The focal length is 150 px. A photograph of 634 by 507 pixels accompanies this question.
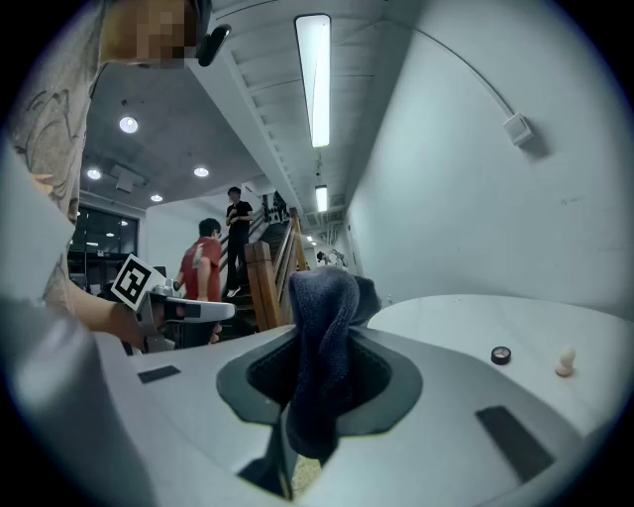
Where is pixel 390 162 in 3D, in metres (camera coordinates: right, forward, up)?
(0.647, 1.180, 0.808)

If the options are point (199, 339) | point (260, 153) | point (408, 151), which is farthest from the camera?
point (260, 153)

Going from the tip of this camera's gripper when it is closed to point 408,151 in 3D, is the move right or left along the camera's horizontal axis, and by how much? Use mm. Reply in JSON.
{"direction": "right", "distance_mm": 652}

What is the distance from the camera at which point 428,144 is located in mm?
669

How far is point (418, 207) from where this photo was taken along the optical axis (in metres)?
0.953

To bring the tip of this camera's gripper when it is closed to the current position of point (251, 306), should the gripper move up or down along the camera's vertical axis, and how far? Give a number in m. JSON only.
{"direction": "down", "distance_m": 0.741}

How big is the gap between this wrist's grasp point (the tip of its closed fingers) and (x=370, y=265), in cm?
256.2

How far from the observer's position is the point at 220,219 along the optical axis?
2753 millimetres

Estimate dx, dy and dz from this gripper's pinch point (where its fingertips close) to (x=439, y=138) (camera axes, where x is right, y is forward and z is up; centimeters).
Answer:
(65.8, 46.3, 67.2)

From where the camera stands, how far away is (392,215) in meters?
1.397

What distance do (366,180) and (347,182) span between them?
3.862 ft

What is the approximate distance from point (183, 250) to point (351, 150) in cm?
290.5

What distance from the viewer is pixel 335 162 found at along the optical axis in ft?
7.591

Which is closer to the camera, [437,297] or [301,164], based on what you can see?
[437,297]

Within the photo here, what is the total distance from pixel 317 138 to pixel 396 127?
767 millimetres

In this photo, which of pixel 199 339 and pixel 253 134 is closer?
pixel 199 339

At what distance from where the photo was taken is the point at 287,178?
236.1cm

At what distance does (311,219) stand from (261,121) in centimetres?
289.6

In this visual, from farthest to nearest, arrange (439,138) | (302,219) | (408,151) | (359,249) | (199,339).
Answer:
(302,219), (359,249), (408,151), (439,138), (199,339)

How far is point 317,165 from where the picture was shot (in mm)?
2317

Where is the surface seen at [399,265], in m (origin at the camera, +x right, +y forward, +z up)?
(0.816, 1.427, -0.147)

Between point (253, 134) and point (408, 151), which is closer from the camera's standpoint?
point (408, 151)

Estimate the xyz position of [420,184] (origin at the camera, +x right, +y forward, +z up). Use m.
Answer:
(0.689, 0.867, 0.458)

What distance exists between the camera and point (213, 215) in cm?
254.2

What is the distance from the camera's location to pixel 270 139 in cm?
156.7

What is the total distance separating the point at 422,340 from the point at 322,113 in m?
1.619

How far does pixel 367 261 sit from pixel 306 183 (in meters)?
1.903
